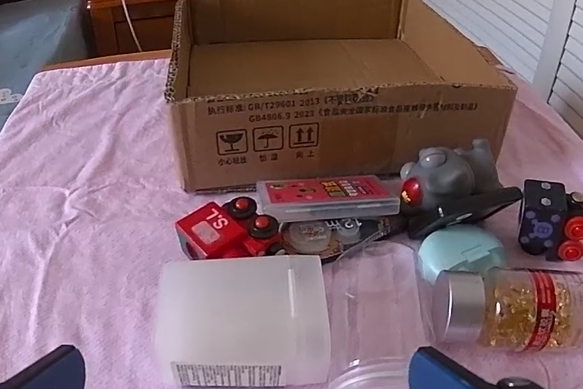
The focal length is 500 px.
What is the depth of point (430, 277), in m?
0.28
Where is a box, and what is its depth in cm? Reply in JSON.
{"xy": [355, 105], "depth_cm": 31.2}
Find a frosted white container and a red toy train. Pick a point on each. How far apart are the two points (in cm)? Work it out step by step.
Frosted white container: at (237, 321), depth ~ 22.4 cm
Red toy train: at (214, 231), depth ~ 28.8 cm
Offset across the image ~ 4.3 cm
Depth offset = 28.8 - 22.4 = 6.4 cm
Total distance = sqrt(offset across the image**2 + depth offset**2) = sqrt(4.3**2 + 6.4**2) = 7.7 cm
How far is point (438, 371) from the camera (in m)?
0.12
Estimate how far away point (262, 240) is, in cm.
28.7
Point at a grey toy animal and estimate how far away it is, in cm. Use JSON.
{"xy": [444, 174], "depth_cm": 28.6}
